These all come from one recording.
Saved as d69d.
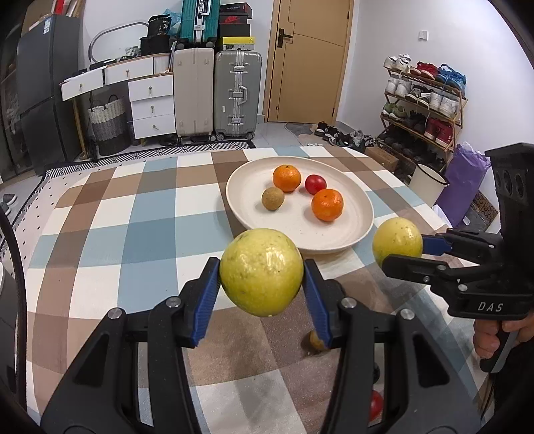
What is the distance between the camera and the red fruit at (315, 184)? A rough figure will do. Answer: ~11 inches
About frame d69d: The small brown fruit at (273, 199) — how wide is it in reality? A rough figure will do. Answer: ~1 inch
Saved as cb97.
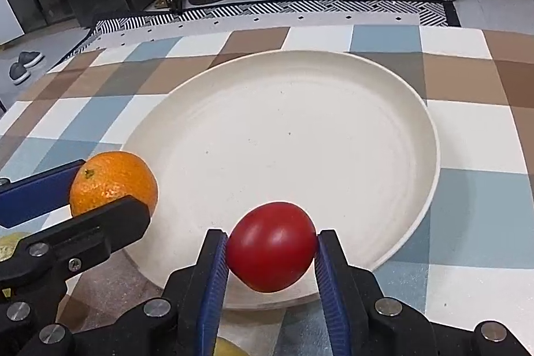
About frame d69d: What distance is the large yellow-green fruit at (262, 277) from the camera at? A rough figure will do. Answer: ~4 inches
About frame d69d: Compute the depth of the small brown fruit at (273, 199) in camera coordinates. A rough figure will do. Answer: ~10 inches
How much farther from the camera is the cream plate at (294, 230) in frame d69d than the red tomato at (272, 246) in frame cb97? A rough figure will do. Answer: 5 inches
